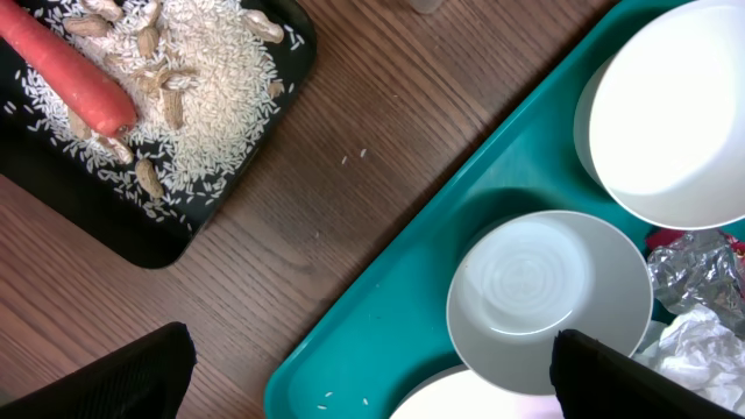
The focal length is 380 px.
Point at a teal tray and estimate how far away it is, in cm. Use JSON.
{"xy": [376, 347], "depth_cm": 28.5}
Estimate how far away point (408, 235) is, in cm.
25.7
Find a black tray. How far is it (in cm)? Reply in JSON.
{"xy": [148, 242], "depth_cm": 26.1}
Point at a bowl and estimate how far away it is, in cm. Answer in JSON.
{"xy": [552, 277], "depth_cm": 26.3}
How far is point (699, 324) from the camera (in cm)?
23.1
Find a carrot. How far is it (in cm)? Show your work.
Location: (91, 93)
Edges: (48, 82), (76, 53)
Size in pixels = √((76 − 48)² + (82 − 53)²) = 40 px
Physical size ≈ 2.4 cm
Distance = focal length × physical size / size in pixels = 380 × 2.4 / 40 = 22.8 cm
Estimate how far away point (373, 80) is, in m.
0.246
